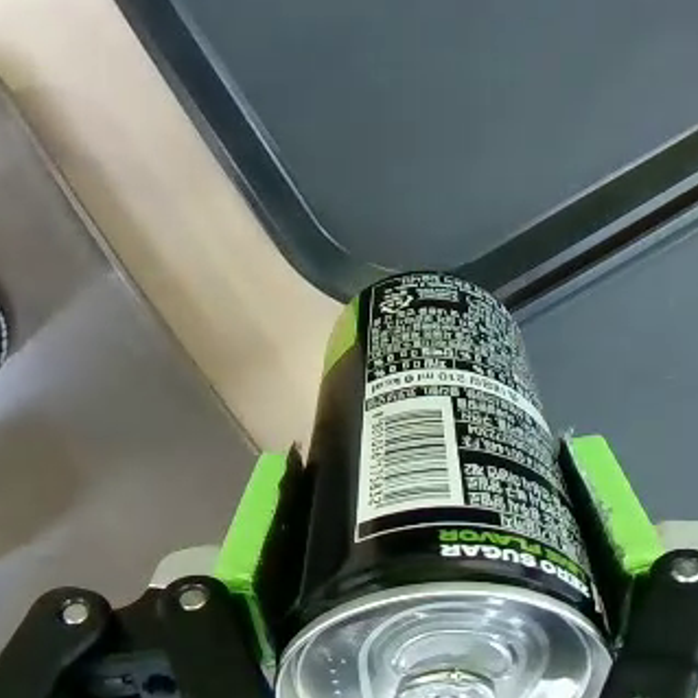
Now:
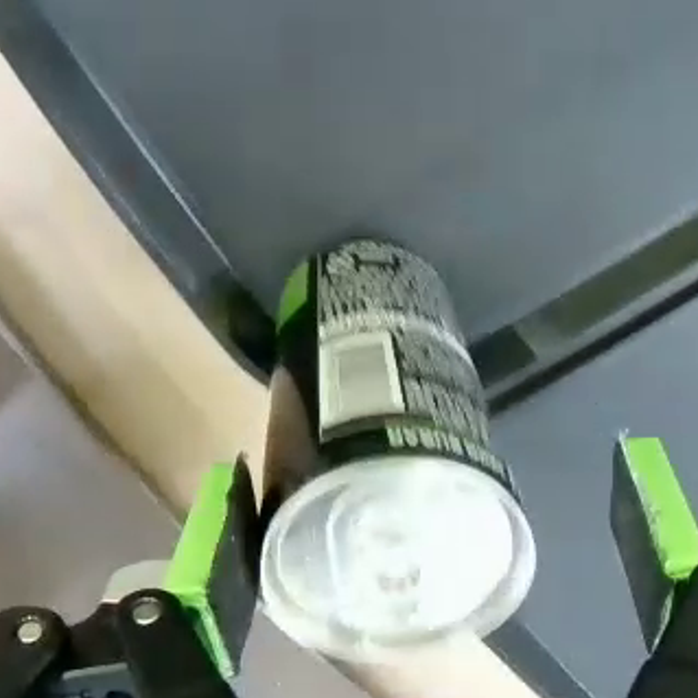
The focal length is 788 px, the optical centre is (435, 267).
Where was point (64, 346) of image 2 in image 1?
[131, 249]
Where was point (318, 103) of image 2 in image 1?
[368, 36]
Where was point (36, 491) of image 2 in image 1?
[88, 392]
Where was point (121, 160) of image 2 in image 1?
[198, 79]
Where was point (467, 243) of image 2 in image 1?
[488, 160]
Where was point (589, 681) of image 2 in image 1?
hidden
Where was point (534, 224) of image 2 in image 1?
[545, 145]
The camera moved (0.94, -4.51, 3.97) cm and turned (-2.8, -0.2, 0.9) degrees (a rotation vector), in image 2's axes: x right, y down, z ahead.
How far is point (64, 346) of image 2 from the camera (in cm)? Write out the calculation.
In image 1: (131, 249)
Lens distortion: too large to triangulate
Depth ≈ 24.3 cm
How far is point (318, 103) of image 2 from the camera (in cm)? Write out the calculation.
In image 1: (368, 36)
Lens distortion: too large to triangulate
Depth ≈ 21.9 cm
